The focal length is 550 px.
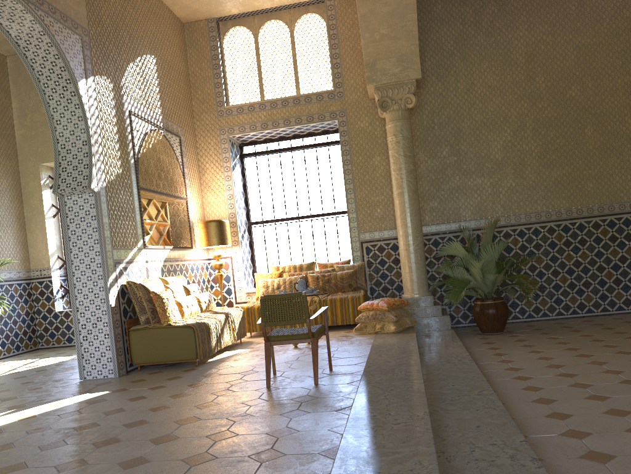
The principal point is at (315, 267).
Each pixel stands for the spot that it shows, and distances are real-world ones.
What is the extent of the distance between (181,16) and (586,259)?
11.4 m

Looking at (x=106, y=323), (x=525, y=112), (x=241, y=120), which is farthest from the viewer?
(x=241, y=120)

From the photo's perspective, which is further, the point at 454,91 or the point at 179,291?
the point at 454,91

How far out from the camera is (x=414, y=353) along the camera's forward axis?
8.49m

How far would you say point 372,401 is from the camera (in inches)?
234

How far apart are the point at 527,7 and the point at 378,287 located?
7.38m

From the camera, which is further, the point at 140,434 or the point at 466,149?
the point at 466,149

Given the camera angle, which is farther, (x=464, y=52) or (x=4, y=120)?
(x=4, y=120)

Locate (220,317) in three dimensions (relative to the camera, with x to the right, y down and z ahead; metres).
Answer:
(-1.83, 0.97, 10.56)

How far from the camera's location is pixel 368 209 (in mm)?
13347

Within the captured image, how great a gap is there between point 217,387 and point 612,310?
378 inches

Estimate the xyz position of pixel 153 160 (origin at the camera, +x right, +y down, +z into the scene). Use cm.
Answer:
(-337, -222, 1132)

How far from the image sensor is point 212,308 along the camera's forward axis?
1166cm

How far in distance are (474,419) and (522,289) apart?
234 inches

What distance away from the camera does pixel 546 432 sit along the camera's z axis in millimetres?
5445

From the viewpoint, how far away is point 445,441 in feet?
16.4

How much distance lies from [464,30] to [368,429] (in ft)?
36.1

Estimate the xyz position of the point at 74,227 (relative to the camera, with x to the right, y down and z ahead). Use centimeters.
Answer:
(-403, -67, 914)

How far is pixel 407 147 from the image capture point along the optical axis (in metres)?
12.3

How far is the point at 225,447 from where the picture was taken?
16.1 feet

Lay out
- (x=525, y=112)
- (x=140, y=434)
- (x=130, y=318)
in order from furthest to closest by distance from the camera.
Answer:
(x=525, y=112) > (x=130, y=318) > (x=140, y=434)

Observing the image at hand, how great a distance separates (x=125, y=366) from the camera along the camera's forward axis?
940cm

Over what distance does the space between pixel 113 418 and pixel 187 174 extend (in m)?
7.82
